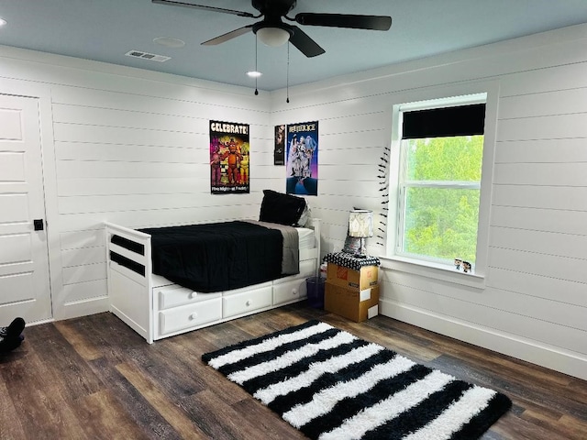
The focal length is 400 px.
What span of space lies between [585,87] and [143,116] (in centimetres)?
375

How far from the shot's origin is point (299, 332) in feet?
11.4

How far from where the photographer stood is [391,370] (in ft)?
9.29

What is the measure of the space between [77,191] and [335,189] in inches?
101

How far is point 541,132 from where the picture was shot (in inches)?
113

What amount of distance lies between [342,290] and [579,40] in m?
2.65

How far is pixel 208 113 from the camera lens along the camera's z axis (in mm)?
4504

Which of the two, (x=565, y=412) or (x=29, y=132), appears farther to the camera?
(x=29, y=132)

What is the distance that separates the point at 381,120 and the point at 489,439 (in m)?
2.76

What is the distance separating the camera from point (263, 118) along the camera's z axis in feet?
16.4

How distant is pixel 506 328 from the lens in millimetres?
3131

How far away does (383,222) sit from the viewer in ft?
12.8

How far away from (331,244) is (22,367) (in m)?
2.96

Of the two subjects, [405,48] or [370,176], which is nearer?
[405,48]

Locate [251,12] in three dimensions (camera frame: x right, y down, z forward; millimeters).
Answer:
(-263, -1309, 2516)

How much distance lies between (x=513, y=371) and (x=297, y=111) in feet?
11.0

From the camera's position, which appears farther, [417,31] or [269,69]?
[269,69]

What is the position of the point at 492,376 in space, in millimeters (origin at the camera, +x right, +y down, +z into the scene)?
(1396, 1099, 2805)

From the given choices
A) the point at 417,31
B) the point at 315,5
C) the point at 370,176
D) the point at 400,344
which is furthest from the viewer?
the point at 370,176

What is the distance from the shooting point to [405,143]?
12.5ft

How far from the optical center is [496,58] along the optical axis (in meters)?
3.05

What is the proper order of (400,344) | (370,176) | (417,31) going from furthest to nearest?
(370,176)
(400,344)
(417,31)

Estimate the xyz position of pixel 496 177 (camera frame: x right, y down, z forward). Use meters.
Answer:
(1.58, -0.33, 3.10)
